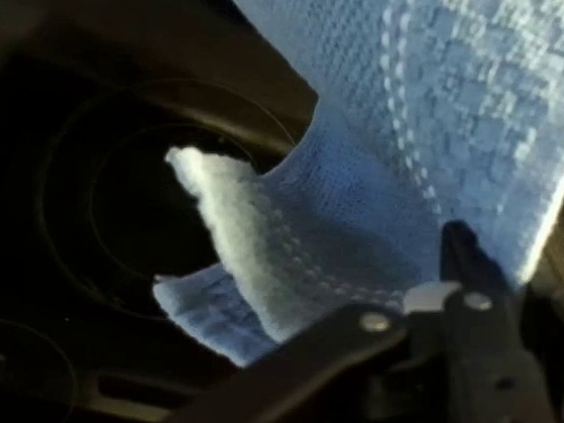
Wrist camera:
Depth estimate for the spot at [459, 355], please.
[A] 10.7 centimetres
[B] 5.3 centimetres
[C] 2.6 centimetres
[A]
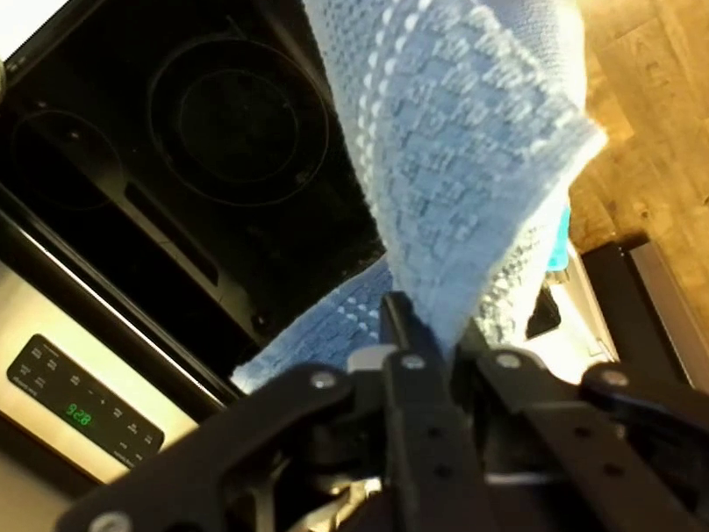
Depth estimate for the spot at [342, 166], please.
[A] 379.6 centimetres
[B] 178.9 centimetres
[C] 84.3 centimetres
[C]
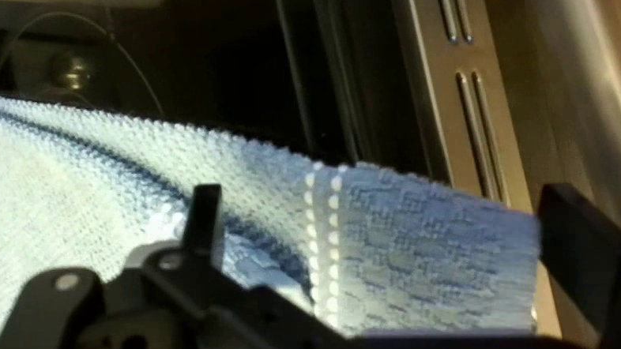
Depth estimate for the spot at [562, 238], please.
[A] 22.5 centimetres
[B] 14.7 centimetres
[B]
